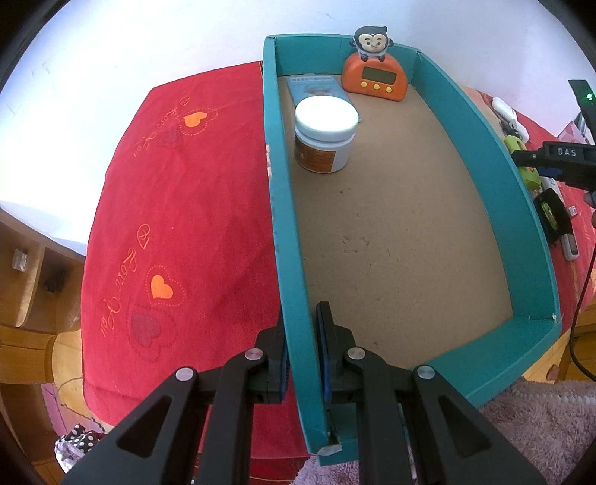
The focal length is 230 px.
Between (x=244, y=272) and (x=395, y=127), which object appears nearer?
(x=244, y=272)

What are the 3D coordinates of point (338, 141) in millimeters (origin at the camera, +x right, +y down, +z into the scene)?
(22, -66, 126)

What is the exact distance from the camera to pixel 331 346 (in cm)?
8.2

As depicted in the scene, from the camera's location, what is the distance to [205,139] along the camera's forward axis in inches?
6.69

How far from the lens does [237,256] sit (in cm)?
13.9

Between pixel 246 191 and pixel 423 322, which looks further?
pixel 246 191

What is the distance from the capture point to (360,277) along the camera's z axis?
13.5cm

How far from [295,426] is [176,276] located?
12.2cm

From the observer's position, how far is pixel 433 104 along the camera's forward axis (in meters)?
0.184

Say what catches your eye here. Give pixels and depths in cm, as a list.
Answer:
- white-lidded jar (324, 131): 11.8 cm
- teal box (484, 149): 13.4 cm
- blue packet (317, 86): 18.9 cm
- orange monkey timer (374, 80): 17.3 cm

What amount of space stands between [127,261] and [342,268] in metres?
0.158

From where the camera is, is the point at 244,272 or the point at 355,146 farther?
the point at 355,146

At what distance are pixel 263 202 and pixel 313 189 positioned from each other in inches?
1.40

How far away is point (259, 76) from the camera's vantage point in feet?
0.666

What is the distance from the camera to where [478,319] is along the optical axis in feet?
0.412

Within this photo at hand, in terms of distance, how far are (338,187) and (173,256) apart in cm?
12.6

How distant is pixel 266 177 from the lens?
0.514 feet

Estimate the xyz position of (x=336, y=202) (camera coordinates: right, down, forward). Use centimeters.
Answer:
(2.4, -3.2, 15.1)
